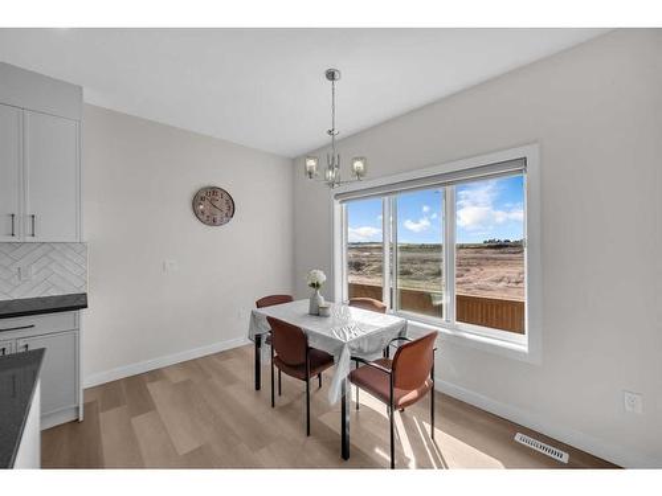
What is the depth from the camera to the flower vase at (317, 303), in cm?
236.7
